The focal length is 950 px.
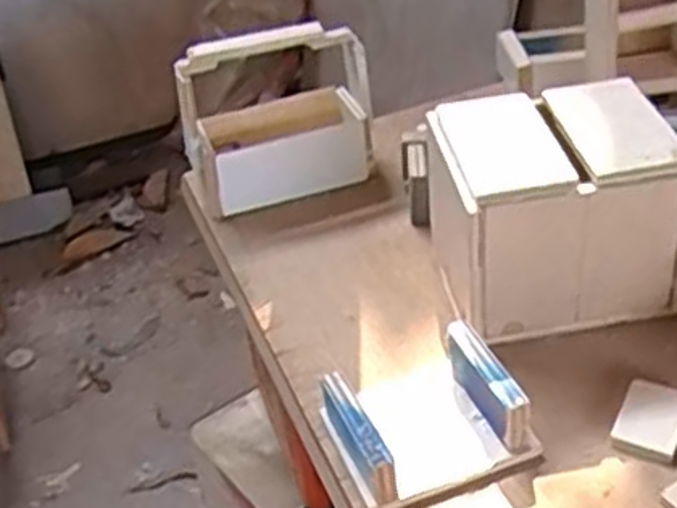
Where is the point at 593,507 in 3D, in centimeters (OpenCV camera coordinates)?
(15.6, 15.5, 58.9)

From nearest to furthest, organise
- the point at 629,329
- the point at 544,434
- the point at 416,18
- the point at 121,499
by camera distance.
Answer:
the point at 544,434
the point at 629,329
the point at 121,499
the point at 416,18

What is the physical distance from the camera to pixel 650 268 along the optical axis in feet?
2.195

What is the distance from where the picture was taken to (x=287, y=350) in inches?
28.62

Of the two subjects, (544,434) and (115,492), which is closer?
(544,434)

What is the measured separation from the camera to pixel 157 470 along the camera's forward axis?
163.5cm

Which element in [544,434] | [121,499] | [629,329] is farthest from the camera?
[121,499]

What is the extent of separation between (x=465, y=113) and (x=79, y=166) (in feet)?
5.988

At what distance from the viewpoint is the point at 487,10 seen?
159.6 centimetres

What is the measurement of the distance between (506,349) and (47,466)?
1194mm

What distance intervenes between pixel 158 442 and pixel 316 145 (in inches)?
38.25

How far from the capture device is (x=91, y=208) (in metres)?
2.319

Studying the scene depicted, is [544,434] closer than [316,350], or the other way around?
[544,434]

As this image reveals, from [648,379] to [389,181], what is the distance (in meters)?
0.326

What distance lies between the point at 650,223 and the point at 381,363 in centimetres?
21.3

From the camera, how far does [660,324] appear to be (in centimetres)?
70.1

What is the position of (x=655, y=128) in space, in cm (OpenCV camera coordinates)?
(21.8, -8.7, 65.8)

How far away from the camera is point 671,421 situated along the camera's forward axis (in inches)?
24.61

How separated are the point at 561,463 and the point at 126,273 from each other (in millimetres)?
1582

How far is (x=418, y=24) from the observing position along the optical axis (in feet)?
5.962

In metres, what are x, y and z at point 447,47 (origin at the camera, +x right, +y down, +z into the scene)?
(0.199, -0.378, 1.738)

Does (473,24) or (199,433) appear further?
(473,24)

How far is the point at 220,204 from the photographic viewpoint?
85.8 cm
